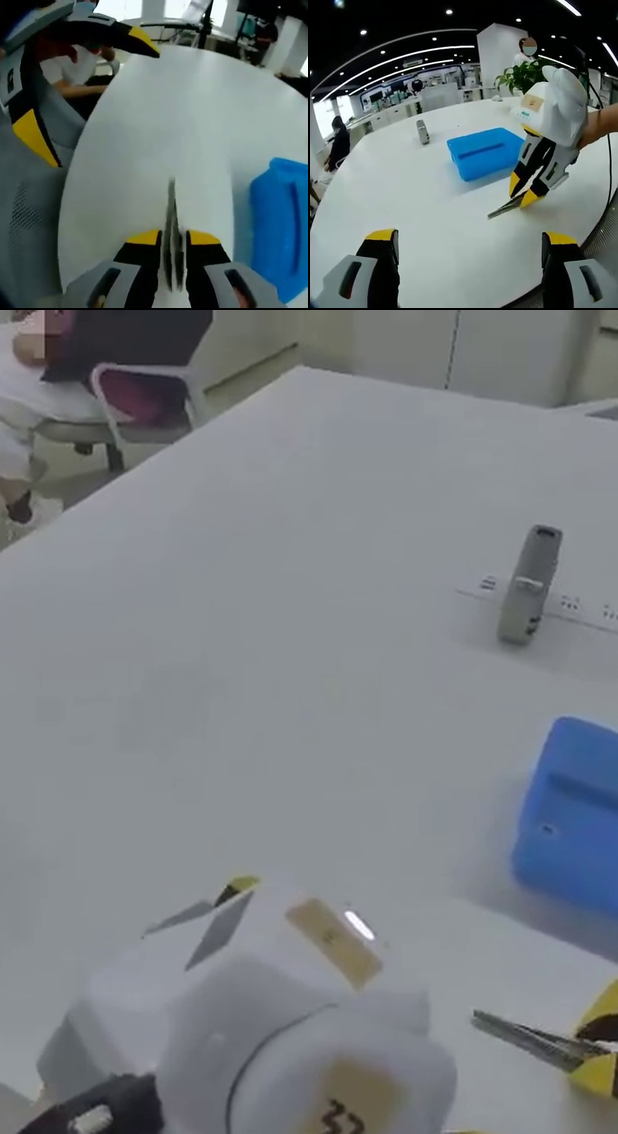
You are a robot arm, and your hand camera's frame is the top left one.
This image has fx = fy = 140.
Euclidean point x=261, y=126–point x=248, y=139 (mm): 61
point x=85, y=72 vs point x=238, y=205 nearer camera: point x=238, y=205
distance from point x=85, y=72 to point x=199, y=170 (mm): 713
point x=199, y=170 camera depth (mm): 150
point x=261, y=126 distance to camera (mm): 190
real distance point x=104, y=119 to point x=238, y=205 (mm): 217
